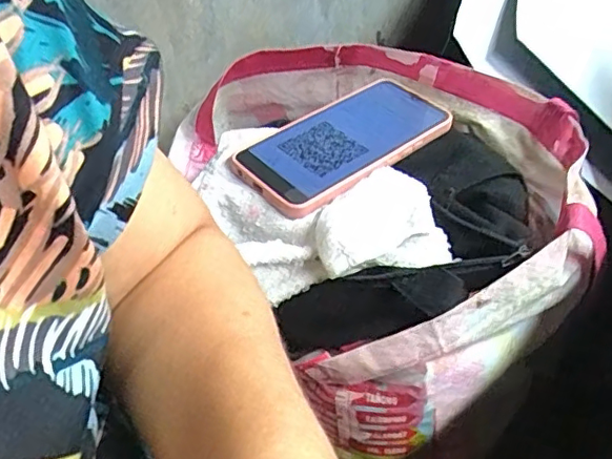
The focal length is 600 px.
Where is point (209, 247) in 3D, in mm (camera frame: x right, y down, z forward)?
(-47, 9, 292)

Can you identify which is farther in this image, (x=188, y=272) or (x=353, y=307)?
(x=353, y=307)

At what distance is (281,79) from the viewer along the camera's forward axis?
55.6cm

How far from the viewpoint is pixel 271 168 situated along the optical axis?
42.3 centimetres

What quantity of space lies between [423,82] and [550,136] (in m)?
0.124

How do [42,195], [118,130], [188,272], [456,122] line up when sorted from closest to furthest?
[42,195]
[118,130]
[188,272]
[456,122]

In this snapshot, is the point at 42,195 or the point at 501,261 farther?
the point at 501,261

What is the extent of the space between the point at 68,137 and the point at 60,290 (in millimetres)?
52

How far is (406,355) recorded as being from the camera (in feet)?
1.165

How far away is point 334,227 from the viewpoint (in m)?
0.368

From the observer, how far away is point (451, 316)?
0.348m

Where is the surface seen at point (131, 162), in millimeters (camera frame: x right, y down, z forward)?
(-66, -26, 226)

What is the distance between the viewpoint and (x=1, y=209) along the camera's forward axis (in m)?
0.186

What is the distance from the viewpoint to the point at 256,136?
0.465 metres

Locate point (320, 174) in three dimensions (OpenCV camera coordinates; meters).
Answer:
(0.010, -0.038, 0.416)

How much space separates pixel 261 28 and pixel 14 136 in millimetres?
527

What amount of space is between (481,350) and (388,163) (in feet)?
0.477

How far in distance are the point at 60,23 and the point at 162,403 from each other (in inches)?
5.58

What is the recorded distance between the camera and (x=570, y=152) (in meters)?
0.440

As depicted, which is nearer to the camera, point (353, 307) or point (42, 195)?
point (42, 195)

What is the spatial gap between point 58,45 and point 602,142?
0.647 m

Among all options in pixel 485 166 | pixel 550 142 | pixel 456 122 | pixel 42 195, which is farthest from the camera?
pixel 456 122

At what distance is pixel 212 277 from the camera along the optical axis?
0.270 metres
